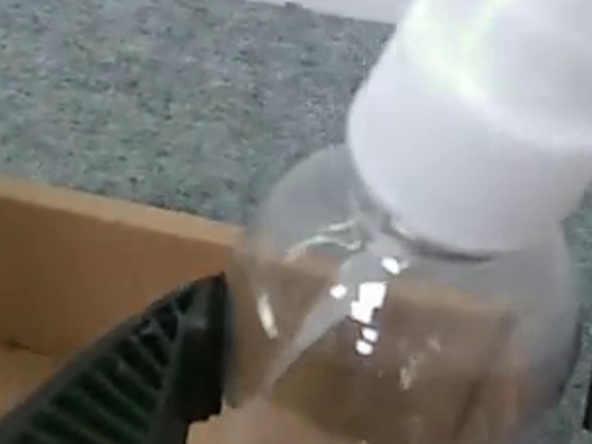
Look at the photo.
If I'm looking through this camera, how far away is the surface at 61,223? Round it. approximately 18 cm
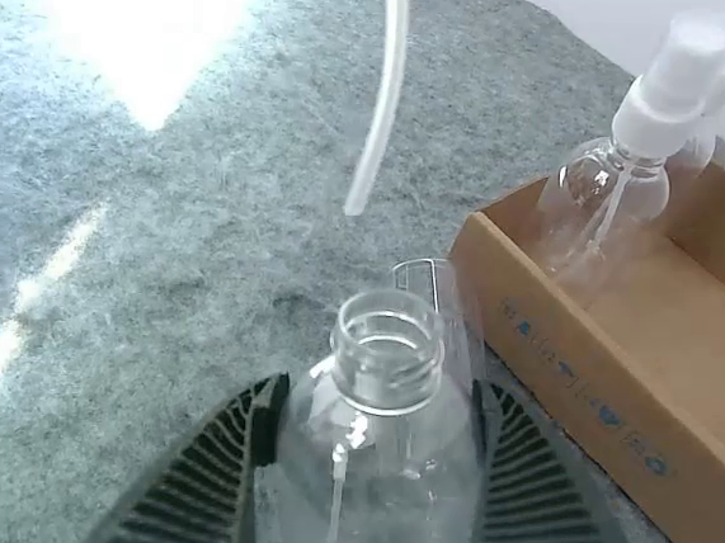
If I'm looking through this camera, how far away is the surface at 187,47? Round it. approximately 36 cm
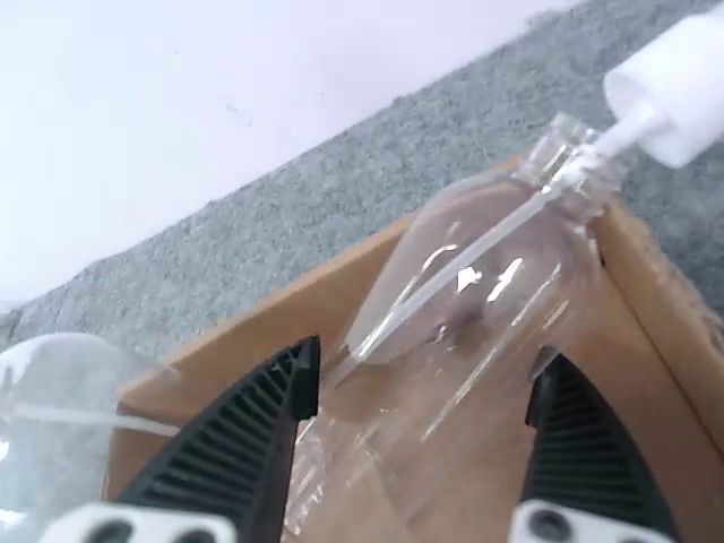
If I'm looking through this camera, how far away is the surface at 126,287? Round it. approximately 34 cm
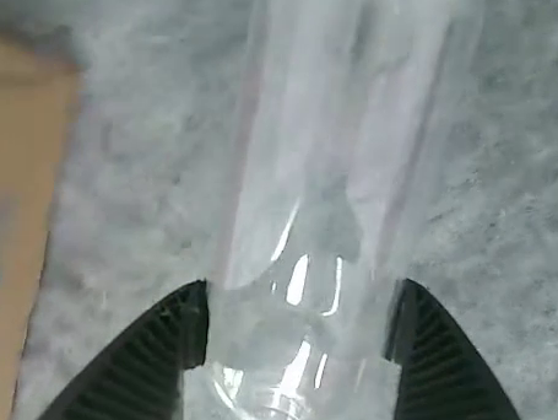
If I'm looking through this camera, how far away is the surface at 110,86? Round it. approximately 18 cm
